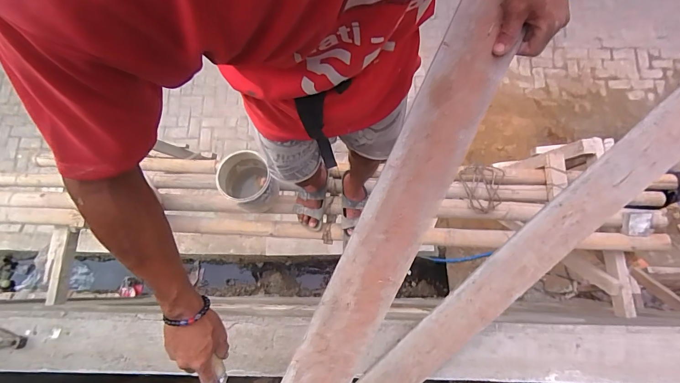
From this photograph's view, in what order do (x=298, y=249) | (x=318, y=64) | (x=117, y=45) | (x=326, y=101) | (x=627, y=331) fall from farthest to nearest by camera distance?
(x=298, y=249) → (x=627, y=331) → (x=326, y=101) → (x=318, y=64) → (x=117, y=45)

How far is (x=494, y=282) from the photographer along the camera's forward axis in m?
0.706

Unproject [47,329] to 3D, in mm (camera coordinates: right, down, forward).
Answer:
(-646, 305, 796)

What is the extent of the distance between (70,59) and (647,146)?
2.618ft

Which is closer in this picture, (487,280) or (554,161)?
(487,280)

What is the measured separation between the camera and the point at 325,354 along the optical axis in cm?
53.0

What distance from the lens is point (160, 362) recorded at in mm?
795

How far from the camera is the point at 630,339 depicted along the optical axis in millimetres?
777

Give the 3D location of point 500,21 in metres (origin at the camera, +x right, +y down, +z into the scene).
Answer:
(0.209, -0.221, 0.469)

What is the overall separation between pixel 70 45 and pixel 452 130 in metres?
0.414

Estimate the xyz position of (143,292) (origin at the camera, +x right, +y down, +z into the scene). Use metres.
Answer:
(-1.343, 0.689, 2.455)

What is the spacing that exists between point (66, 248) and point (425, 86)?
1.502 m

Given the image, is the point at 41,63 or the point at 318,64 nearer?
the point at 41,63

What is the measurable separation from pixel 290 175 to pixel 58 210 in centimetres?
106.2

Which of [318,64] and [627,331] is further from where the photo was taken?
[627,331]

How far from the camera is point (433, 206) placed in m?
0.499

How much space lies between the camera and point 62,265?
134.1 cm

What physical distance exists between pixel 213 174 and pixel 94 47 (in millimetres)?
1217

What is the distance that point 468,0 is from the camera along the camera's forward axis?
463 millimetres

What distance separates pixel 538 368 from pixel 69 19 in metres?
0.942

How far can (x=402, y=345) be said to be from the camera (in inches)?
29.47

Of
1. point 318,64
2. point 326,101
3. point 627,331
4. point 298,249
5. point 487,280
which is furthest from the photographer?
point 298,249

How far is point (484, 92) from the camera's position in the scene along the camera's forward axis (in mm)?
484
